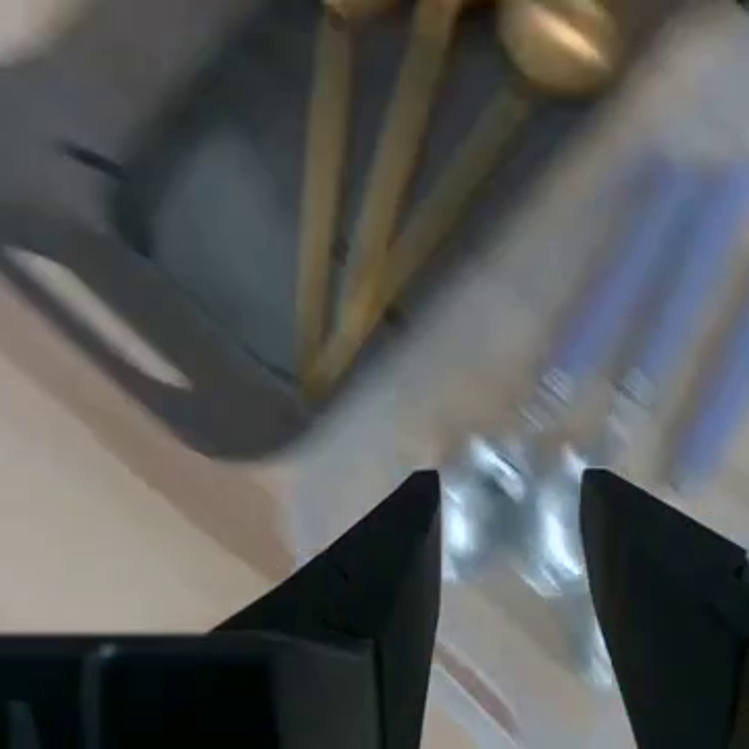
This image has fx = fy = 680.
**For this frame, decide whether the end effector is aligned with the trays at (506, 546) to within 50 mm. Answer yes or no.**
No

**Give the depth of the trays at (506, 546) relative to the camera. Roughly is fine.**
I'd say 242 mm.

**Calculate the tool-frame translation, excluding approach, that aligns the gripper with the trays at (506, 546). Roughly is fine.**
Go 6 mm right and 86 mm down.

